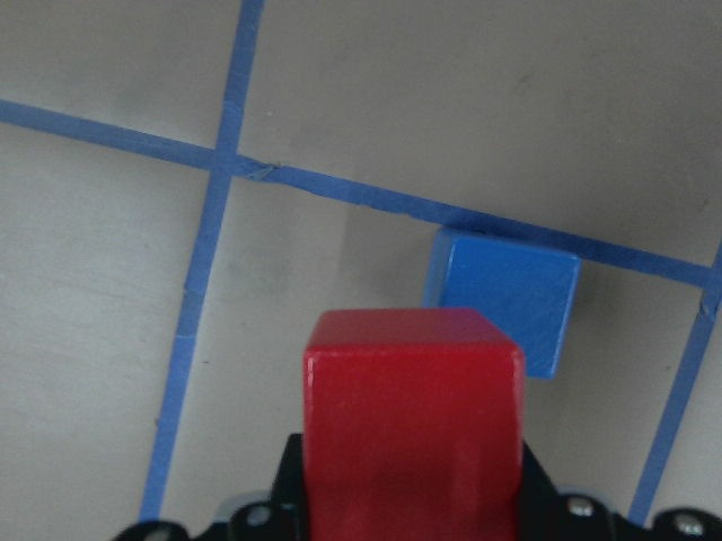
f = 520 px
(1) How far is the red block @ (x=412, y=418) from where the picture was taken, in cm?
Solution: The camera is 11.7cm from the red block @ (x=412, y=418).
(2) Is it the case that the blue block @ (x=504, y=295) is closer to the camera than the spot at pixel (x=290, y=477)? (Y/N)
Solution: N
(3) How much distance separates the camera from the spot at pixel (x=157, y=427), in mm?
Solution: 258mm from the camera.
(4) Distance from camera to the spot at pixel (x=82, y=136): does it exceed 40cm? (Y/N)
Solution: N
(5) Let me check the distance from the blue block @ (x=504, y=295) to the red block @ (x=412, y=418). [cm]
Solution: approx 9.6cm
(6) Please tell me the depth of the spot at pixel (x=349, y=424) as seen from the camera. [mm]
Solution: The camera is 117mm from the spot at pixel (x=349, y=424).
